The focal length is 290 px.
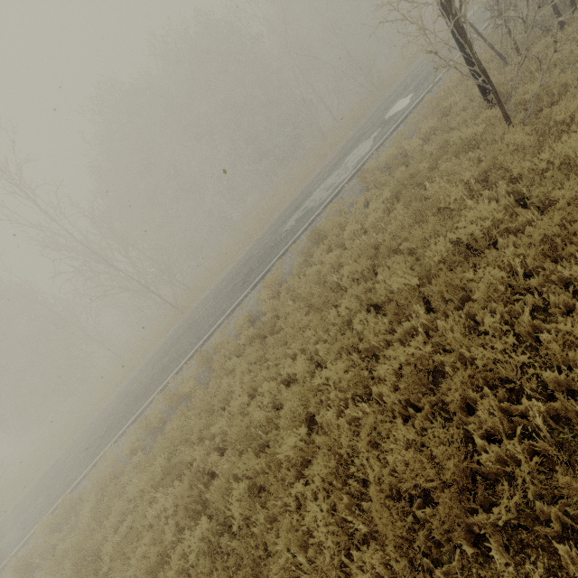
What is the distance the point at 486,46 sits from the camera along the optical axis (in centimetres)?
1133

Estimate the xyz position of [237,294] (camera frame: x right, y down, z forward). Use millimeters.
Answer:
(-2389, 275, 13531)

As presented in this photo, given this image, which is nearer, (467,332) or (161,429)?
(467,332)

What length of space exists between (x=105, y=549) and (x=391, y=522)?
22.9ft

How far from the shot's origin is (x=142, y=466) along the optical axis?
802 centimetres

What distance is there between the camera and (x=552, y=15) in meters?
9.12

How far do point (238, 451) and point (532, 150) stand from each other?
8.18 meters

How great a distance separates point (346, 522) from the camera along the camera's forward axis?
3711 millimetres

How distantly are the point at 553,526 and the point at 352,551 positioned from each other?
204 cm

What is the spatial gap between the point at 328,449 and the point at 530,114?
27.8 feet

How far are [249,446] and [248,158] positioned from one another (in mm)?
32372

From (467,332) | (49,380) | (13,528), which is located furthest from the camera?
(49,380)

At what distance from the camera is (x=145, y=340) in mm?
22984

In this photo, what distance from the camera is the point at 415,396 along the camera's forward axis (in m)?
4.03

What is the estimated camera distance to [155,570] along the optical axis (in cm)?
509

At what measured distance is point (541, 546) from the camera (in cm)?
253

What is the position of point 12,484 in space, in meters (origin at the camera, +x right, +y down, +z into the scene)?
(-20.83, 14.72, 21.75)

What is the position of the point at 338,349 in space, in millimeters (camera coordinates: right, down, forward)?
(939, 1146, 5516)

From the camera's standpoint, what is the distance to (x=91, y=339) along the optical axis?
2658 cm

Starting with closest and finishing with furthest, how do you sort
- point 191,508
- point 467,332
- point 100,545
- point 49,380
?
point 467,332 < point 191,508 < point 100,545 < point 49,380

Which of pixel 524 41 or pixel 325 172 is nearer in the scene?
pixel 524 41

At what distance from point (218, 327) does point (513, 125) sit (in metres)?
11.6

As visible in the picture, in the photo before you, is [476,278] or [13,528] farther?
[13,528]
